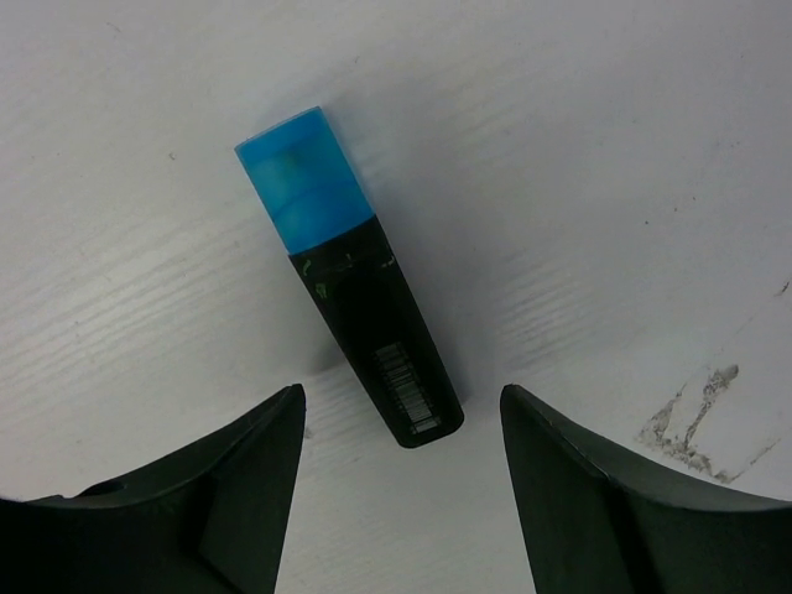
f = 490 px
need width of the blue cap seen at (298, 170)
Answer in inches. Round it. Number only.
1

